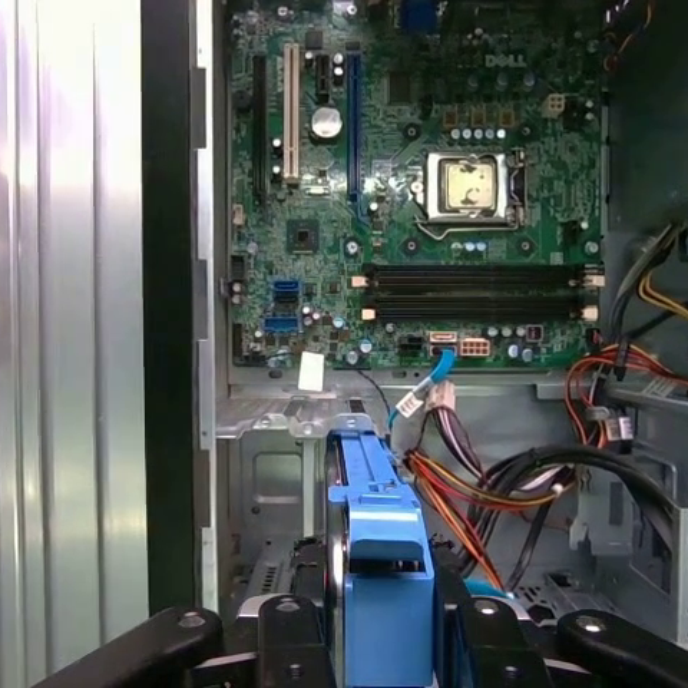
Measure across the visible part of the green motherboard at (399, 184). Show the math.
Physical span ~ 24.5 cm
Opposite edges: (231, 184), (601, 184)
Span in the image = 601 - 231 = 370 px
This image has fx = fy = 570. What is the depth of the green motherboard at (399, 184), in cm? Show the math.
Distance from the camera = focal length * physical span / span in the image = 570 * 24.5 / 370 = 37.7 cm
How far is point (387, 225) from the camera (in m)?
0.375
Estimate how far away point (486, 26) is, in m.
0.369
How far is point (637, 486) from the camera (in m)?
0.292
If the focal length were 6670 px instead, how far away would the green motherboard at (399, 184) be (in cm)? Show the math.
Distance from the camera = focal length * physical span / span in the image = 6670 * 24.5 / 370 = 441.7 cm
